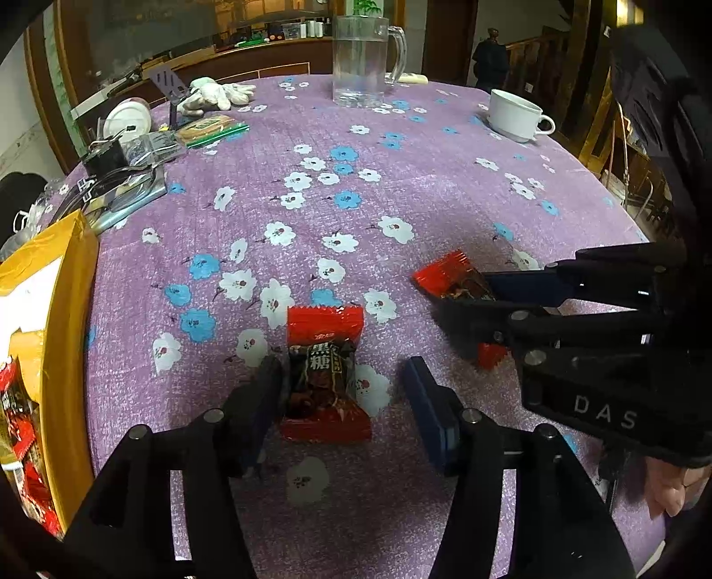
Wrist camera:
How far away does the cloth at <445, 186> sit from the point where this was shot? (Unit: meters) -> 0.211
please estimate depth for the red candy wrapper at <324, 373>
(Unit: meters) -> 0.109
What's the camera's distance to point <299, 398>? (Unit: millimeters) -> 105
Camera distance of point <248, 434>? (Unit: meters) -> 0.069
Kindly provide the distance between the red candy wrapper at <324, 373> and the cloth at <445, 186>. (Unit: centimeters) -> 18.7
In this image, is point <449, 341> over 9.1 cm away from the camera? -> Yes
